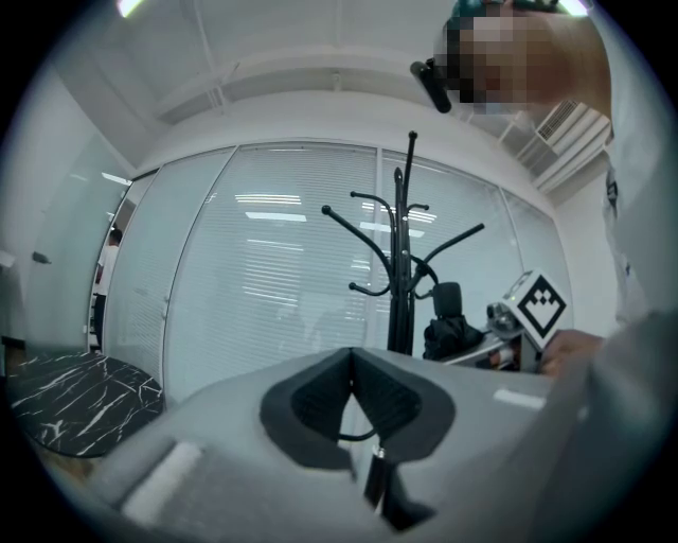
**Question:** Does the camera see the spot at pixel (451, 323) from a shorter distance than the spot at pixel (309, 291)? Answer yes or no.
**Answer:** yes

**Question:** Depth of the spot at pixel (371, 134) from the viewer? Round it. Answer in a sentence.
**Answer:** Looking through the camera, the spot at pixel (371, 134) is about 114 cm away.

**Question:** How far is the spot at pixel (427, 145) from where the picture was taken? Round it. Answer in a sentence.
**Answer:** From the viewpoint of this photo, the spot at pixel (427, 145) is 115 cm away.

